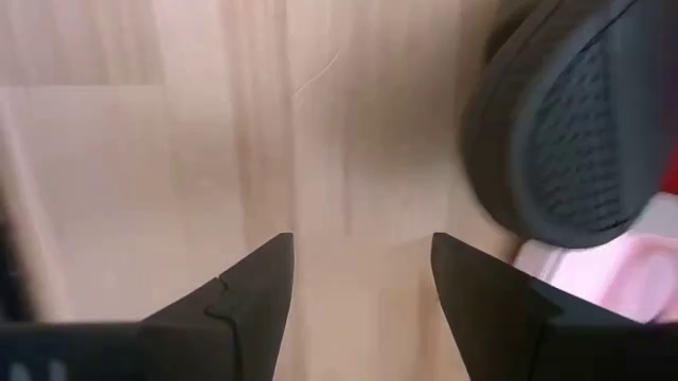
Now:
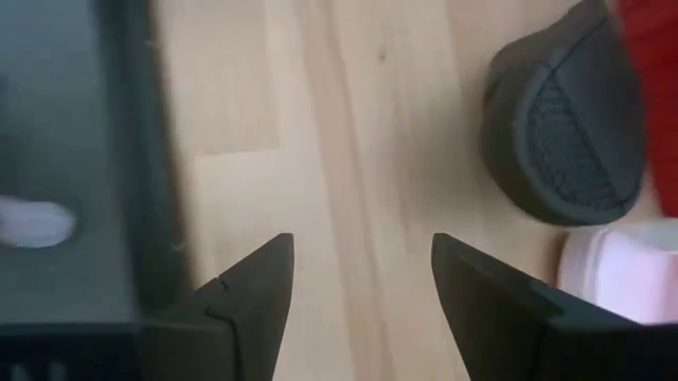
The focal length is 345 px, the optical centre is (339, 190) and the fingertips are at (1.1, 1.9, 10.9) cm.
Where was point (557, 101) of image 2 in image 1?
[596, 76]
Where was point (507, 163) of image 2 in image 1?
[491, 171]
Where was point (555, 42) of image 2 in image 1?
out of view
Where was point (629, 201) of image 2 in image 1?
[631, 219]
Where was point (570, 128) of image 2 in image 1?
[597, 123]
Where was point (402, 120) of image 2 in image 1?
[365, 52]
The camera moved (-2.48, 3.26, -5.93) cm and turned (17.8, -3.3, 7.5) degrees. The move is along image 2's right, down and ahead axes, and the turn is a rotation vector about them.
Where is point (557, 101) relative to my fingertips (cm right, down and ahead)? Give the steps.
Match in image 1: (596, 76)
Lens distortion: small
With the camera's turn undone = (596, 76) rotated by (-17.8, 3.3, -7.5) degrees = (600, 152)
Shift in y = 152 - 101 = 51 px
Pixels from centre = 152 - 190 = -38 px
Depth = (focal length · move down - pixels from centre · move ahead) / shift = (345 · 3.26 - (-38) · (-5.93)) / 51 = (1124.7 - 225.34) / 51 = 899.36 / 51 = 17.6 cm
Right of the camera ≈ 11.3 cm
Down from the camera ≈ -4.6 cm
Offset = (right, down, depth) - fingertips = (11.3, -4.6, 17.6) - (1.1, 1.9, 10.9) = (10.2, -6.5, 6.7) cm
Between the fingers? no
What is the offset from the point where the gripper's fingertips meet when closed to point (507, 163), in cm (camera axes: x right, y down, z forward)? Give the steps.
Match in image 1: (491, 171)
Lens distortion: small
With the camera's turn undone = (491, 171) rotated by (-17.8, 3.3, -7.5) degrees = (523, 258)
Shift in y = 258 - 163 = 95 px
Pixels from centre = 258 - 190 = 68 px
Depth = (focal length · move down - pixels from centre · move ahead) / shift = (345 · 3.26 - 68 · (-5.93)) / 95 = (1124.7 - (-403.24)) / 95 = 1527.94 / 95 = 16.1 cm
Right of the camera = (x - centre x) · depth / focal length = (507 - 339) · 16.1 / 345 = 7.8 cm
Down from the camera = (y - centre y) · depth / focal length = (163 - 190) · 16.1 / 345 = -1.3 cm
Offset = (right, down, depth) - fingertips = (7.8, -1.3, 16.1) - (1.1, 1.9, 10.9) = (6.7, -3.2, 5.2) cm
Between the fingers? no
